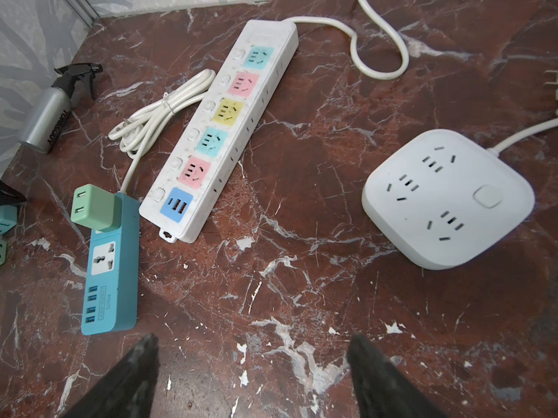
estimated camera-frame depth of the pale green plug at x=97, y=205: 26.8 centimetres
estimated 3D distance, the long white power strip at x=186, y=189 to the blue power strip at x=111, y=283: 13.3 centimetres
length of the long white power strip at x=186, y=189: 31.4 centimetres
